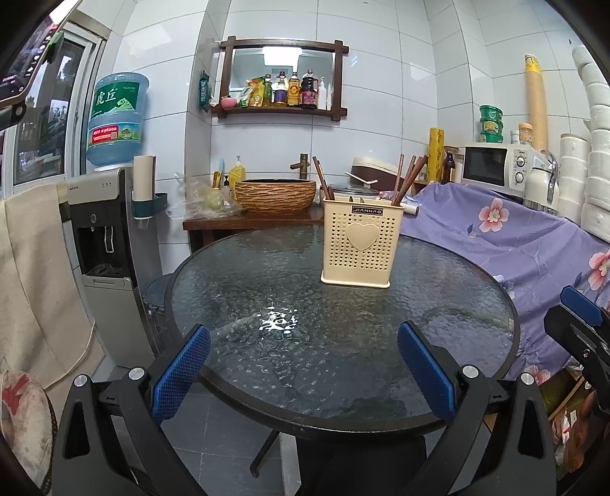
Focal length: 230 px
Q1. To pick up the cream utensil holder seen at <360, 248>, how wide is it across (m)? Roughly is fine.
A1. approximately 0.13 m

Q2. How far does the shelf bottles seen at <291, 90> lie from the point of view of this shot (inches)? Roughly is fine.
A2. approximately 41 in

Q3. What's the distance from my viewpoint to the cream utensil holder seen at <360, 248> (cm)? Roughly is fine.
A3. approximately 40 cm

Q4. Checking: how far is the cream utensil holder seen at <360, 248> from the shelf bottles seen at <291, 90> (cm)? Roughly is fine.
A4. approximately 112 cm

